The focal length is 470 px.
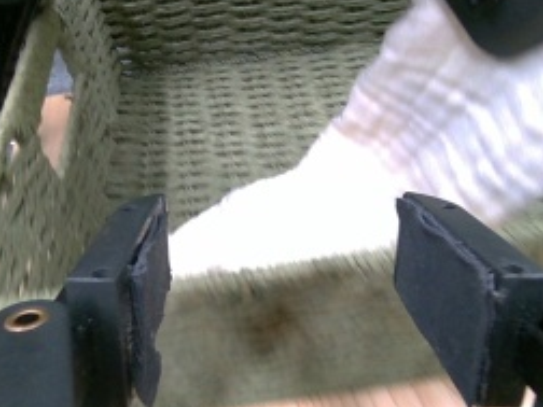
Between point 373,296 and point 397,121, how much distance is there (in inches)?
2.32

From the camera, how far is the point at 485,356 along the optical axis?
7.1cm

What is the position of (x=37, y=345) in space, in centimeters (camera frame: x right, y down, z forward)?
(-3.1, 1.9, 6.0)

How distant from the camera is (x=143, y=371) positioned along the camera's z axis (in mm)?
77

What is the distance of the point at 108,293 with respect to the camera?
6.9 cm

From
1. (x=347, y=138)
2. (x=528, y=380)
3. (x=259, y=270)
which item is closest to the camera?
(x=528, y=380)

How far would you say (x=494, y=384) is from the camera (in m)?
0.072

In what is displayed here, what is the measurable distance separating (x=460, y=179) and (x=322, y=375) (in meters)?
0.104

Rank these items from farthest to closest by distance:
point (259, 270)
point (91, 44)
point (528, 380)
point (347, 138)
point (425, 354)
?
point (91, 44), point (425, 354), point (347, 138), point (259, 270), point (528, 380)

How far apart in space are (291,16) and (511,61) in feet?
0.832

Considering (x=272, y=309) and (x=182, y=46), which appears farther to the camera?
(x=182, y=46)

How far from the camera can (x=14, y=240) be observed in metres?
0.171

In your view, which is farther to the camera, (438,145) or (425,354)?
(425,354)

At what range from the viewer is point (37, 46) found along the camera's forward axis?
0.216 metres

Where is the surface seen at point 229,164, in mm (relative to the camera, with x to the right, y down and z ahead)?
(-28, -26, 307)

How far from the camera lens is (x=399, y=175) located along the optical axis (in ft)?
0.555

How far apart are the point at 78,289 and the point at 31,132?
0.151m

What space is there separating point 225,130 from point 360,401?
19.3cm

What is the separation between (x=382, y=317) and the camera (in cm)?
16.8

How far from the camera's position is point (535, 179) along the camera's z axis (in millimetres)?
143

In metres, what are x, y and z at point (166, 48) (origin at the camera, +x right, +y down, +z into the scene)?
(-0.082, -0.121, 0.359)

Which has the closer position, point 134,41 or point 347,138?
point 347,138

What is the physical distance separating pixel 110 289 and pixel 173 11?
1.029 feet
